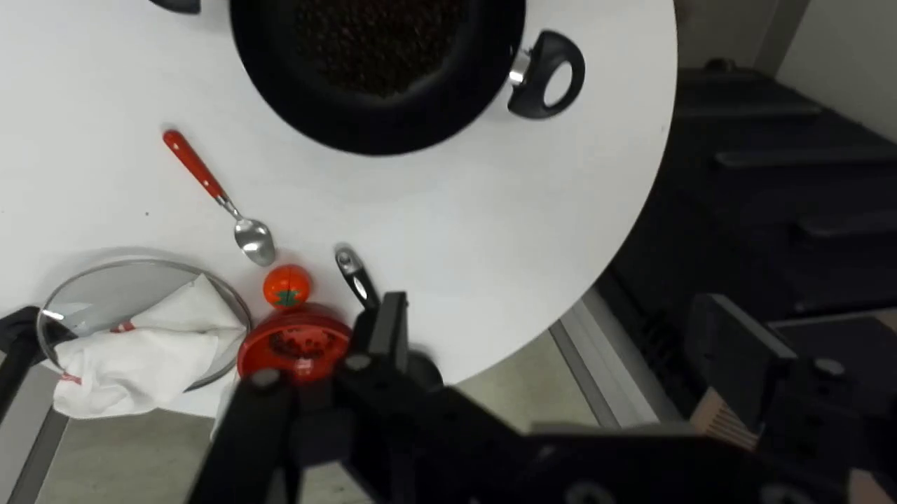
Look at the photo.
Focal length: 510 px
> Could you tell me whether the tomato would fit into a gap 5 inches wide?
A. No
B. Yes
B
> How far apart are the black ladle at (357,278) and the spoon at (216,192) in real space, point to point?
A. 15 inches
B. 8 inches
B
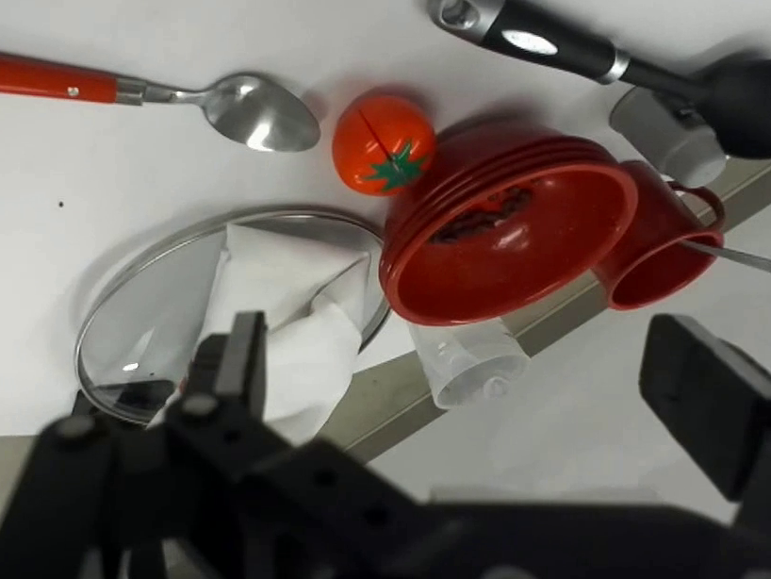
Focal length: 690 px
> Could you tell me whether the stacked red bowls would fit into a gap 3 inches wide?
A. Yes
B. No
B
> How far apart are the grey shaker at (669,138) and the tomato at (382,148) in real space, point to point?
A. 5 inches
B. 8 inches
B
